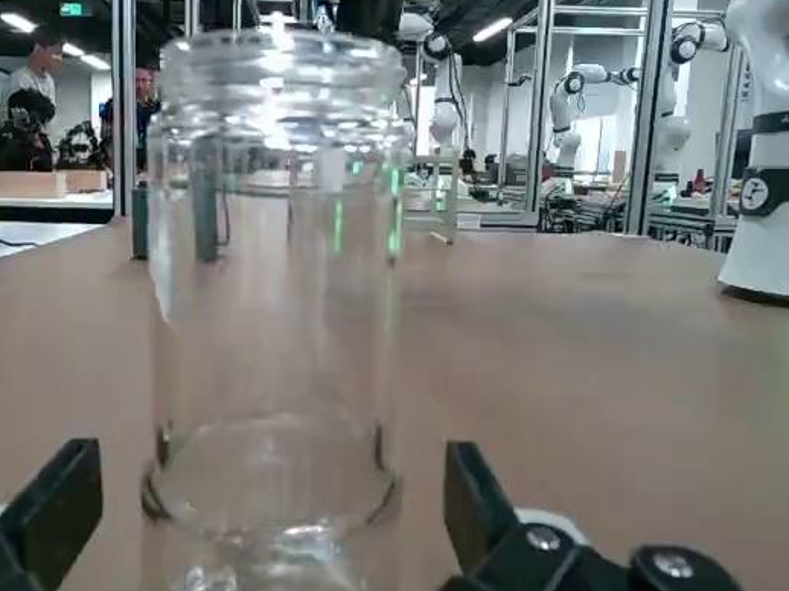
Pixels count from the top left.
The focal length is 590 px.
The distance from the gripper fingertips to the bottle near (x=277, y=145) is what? Approx. 3.4 in.
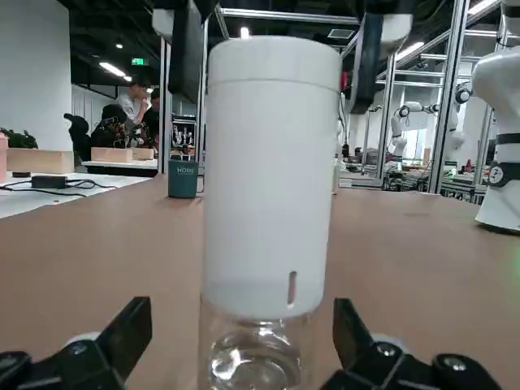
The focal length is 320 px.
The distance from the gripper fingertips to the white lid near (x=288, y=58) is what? Approx. 4.4 in.
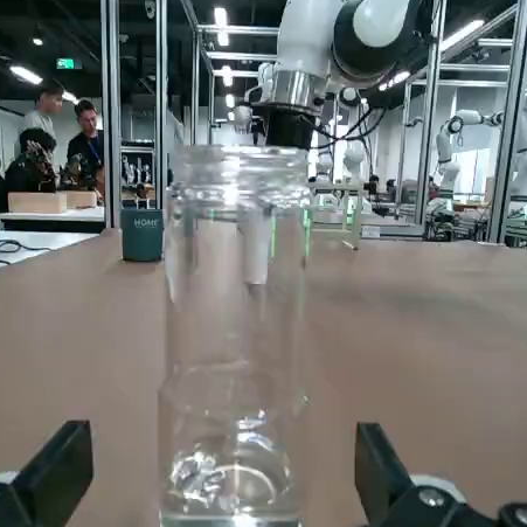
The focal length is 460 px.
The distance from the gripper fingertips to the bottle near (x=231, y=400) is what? Approx. 0.5 in.
